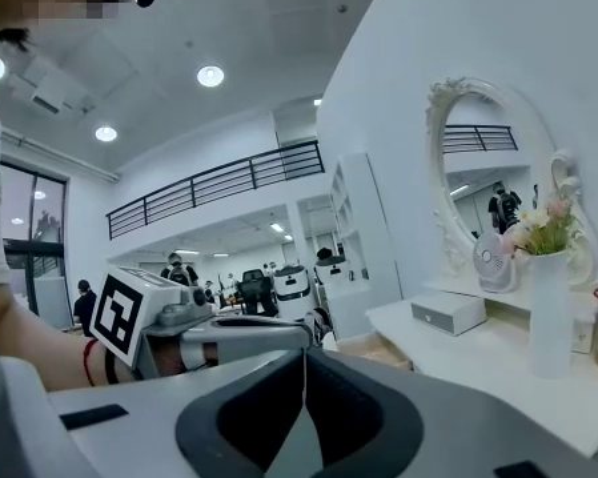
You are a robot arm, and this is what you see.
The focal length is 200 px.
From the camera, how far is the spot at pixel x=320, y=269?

It's about 319.7cm away.

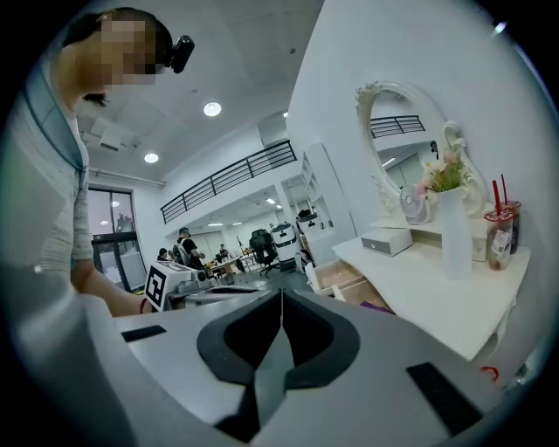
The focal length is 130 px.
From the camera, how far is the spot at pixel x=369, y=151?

It's about 69.3cm away.

